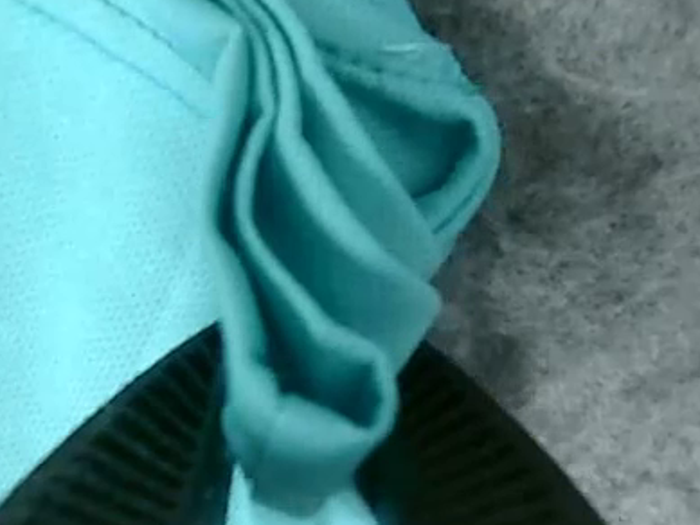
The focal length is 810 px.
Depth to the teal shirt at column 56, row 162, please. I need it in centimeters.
I'd estimate 13.2 cm.
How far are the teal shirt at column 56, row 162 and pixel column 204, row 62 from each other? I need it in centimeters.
Roughly 3.3 cm.
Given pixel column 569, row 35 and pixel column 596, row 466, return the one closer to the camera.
Pixel column 569, row 35, it seems.
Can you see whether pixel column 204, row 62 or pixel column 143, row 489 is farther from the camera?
Pixel column 204, row 62 is the farther one.
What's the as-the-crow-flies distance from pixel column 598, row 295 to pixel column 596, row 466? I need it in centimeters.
Roughly 2.9 cm.
